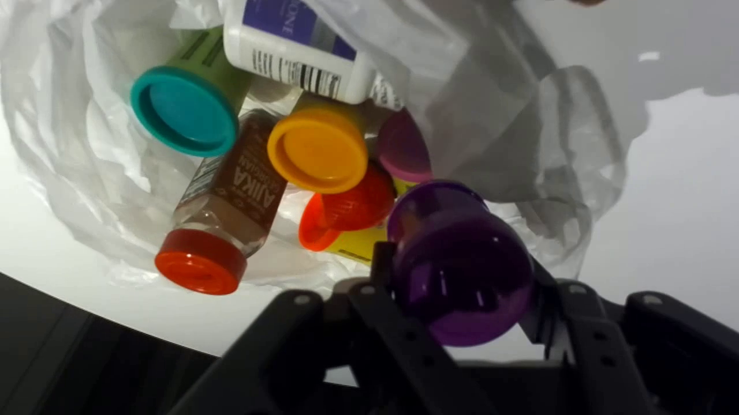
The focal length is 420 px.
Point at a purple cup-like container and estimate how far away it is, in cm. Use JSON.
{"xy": [461, 271], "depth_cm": 13.5}
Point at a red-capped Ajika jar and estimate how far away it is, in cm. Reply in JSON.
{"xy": [226, 202], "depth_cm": 22.0}
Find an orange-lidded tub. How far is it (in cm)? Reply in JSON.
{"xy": [318, 149], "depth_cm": 21.0}
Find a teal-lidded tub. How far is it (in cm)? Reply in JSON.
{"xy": [187, 109], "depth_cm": 20.2}
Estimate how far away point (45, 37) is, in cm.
16.7
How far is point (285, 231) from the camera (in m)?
0.347
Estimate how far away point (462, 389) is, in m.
0.077
